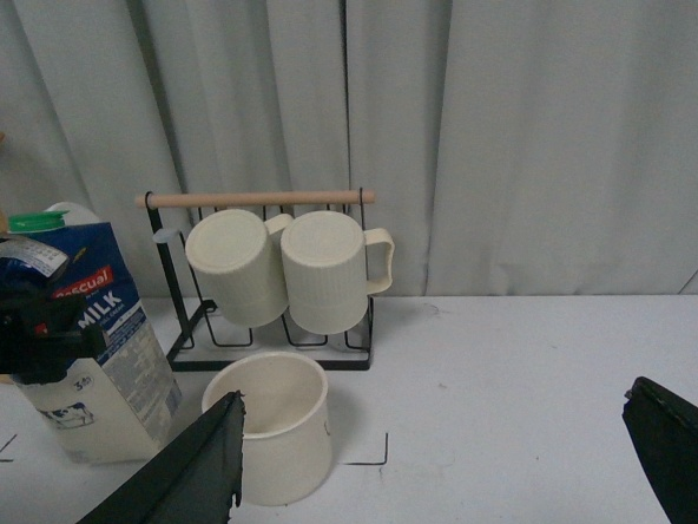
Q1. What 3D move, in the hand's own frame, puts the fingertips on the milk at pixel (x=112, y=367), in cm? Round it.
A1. Go 20 centimeters to the left, 15 centimeters down and 19 centimeters forward.

